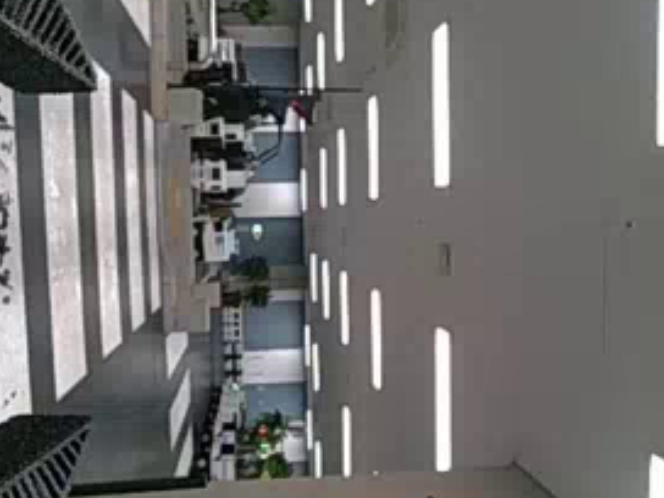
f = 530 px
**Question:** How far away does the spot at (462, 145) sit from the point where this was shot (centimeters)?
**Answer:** Approx. 397.4 cm

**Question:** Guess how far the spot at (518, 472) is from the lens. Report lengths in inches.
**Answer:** Approx. 124.2 in

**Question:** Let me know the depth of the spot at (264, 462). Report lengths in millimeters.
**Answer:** Approx. 12470 mm

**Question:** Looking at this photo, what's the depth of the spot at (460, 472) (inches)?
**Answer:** Approx. 125.3 in

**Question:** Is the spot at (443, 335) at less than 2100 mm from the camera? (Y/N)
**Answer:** N

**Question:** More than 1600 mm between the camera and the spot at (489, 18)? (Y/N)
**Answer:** Y

